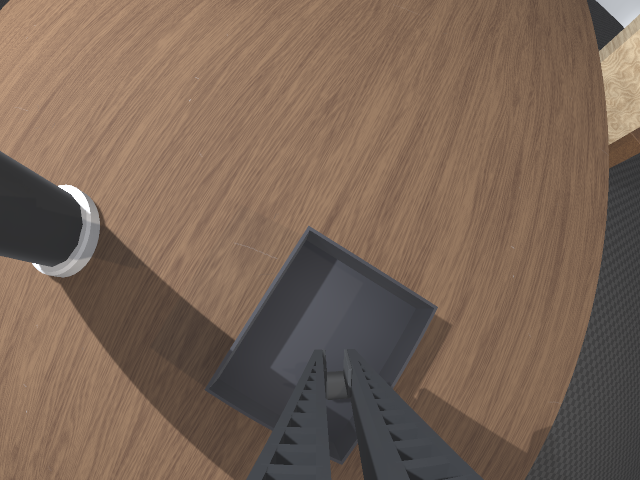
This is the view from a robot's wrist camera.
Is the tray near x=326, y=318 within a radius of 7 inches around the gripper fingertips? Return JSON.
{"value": true}
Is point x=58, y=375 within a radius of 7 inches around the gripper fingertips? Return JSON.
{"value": false}
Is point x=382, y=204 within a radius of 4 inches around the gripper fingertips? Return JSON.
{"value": false}
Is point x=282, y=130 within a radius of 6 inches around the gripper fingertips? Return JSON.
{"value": false}
